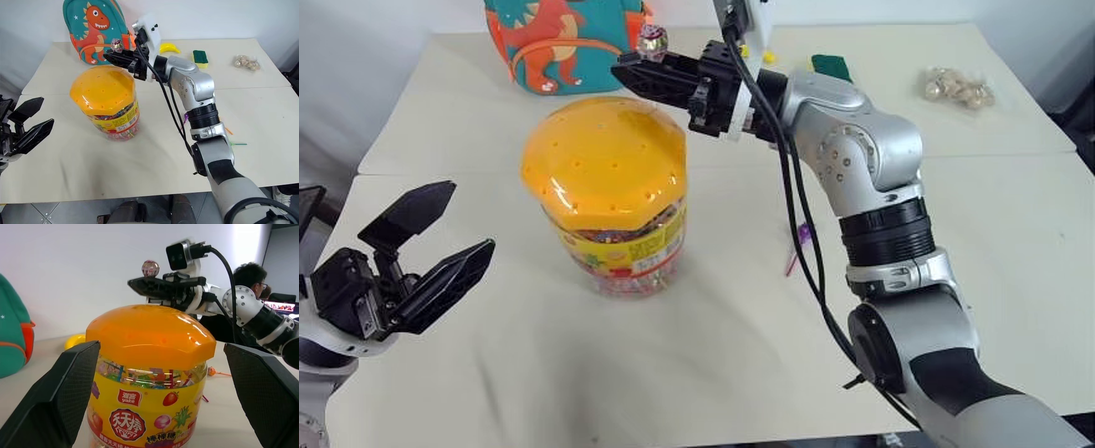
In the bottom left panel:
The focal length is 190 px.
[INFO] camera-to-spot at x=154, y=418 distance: 16 centimetres.
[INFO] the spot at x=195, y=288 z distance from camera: 30 centimetres.
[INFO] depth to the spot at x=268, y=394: 7 centimetres.
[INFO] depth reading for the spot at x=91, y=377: 9 centimetres.
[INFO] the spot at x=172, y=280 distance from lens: 29 centimetres.
